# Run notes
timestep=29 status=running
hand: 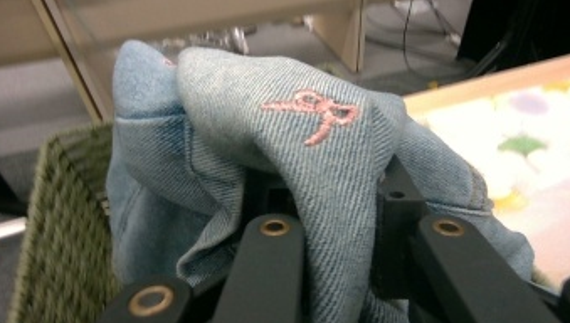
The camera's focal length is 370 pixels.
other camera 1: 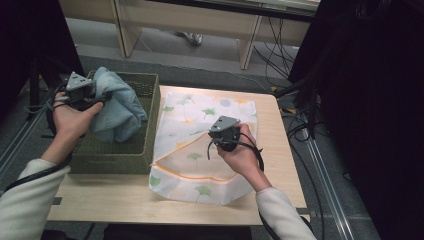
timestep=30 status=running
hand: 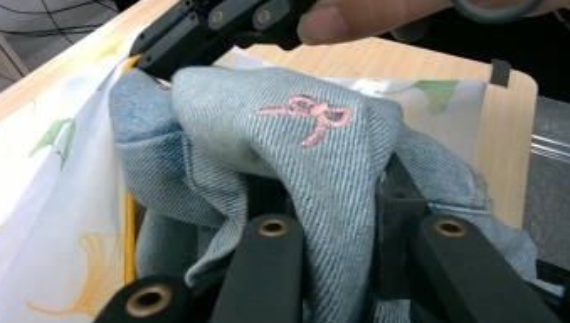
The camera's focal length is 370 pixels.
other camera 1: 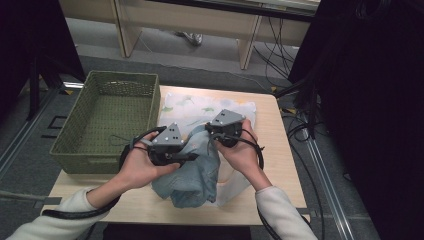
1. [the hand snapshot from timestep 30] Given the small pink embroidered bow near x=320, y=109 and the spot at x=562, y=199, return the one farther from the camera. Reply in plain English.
Of the small pink embroidered bow near x=320, y=109 and the spot at x=562, y=199, the camera is farther from the spot at x=562, y=199.
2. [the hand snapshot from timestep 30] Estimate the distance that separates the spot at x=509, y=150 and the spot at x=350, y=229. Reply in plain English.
In the real scene, the spot at x=509, y=150 and the spot at x=350, y=229 are separated by 347 mm, point to point.
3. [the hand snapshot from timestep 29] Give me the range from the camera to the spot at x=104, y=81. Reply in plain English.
From where the picture was taken, the spot at x=104, y=81 is about 1664 mm away.
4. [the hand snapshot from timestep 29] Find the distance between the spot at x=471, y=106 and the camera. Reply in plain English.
Looking through the camera, the spot at x=471, y=106 is about 484 mm away.
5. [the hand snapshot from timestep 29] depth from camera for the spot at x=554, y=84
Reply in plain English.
The spot at x=554, y=84 sits 511 mm from the camera.
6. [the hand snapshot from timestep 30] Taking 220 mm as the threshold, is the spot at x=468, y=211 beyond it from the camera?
nope
